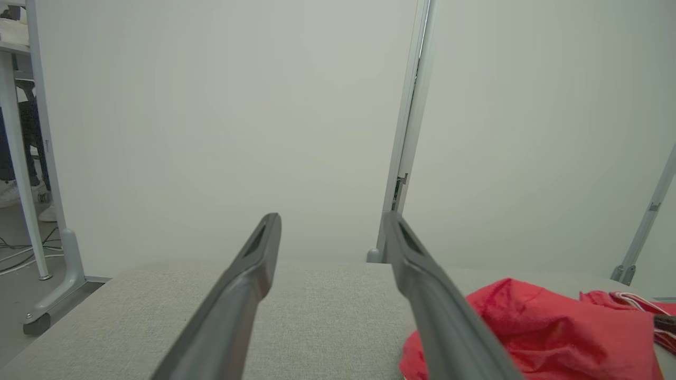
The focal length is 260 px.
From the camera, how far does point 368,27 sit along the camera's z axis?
2.190ft

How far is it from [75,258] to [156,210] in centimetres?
31.8

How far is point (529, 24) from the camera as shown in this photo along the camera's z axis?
2.251ft

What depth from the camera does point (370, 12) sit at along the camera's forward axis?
2.158 ft

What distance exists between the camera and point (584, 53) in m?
0.715

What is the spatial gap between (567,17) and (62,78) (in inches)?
53.85

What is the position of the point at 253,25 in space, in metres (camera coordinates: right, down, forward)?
(-0.210, -0.441, 0.643)

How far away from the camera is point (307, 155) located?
0.748 m

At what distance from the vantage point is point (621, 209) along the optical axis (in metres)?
0.873

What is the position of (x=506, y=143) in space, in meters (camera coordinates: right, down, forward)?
(0.519, -0.175, 0.782)

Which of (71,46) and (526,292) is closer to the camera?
(526,292)

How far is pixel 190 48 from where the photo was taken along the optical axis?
2.112 ft

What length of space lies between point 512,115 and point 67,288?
1461 millimetres

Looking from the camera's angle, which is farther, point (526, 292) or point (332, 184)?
point (332, 184)

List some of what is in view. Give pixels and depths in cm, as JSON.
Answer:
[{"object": "garment", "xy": [555, 332], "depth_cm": 21.7}]

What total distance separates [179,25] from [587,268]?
1533 mm

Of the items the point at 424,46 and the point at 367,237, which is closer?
the point at 424,46

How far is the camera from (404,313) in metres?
0.366
